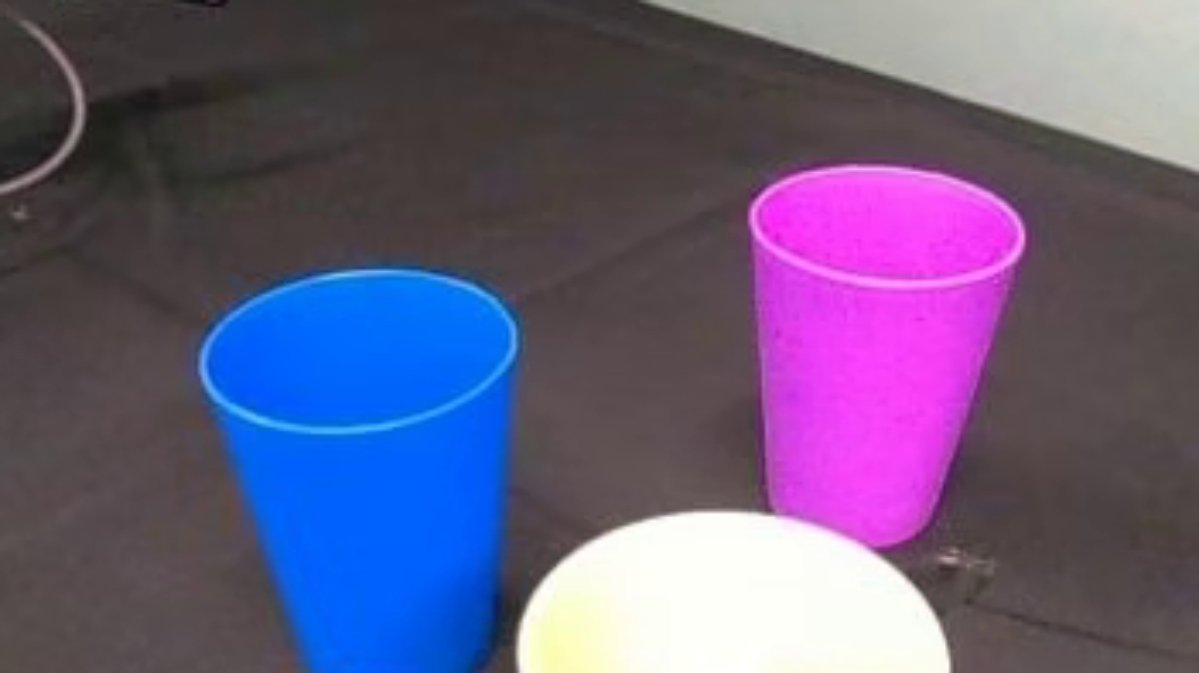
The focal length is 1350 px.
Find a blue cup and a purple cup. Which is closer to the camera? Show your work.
Blue cup: at (360, 384), depth ≈ 31.0 cm
Purple cup: at (906, 227), depth ≈ 34.6 cm
Comparison: 31.0 < 34.6
Closer to the camera: blue cup
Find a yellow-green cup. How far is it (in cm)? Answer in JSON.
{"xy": [732, 671], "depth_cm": 23.5}
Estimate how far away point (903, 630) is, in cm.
20.9
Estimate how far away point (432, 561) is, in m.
0.28
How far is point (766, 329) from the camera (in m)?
0.32
